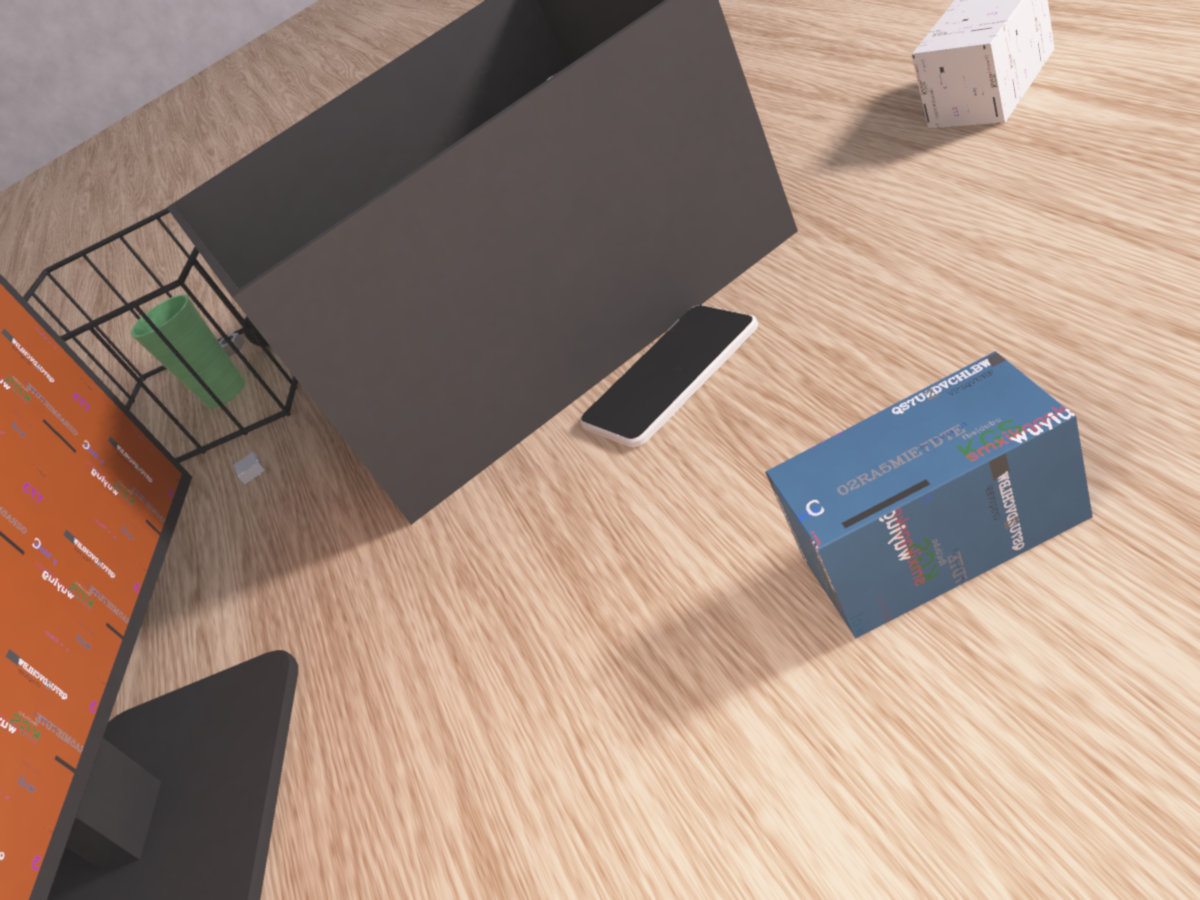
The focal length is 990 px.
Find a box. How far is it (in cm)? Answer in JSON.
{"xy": [934, 491], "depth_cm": 47.1}
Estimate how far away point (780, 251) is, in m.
0.82
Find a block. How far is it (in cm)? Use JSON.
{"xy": [249, 467], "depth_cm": 90.7}
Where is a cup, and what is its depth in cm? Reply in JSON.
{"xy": [191, 347], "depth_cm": 101.2}
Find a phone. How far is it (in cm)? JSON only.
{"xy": [667, 375], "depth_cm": 74.4}
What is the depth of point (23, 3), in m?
2.47
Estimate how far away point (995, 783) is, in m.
0.43
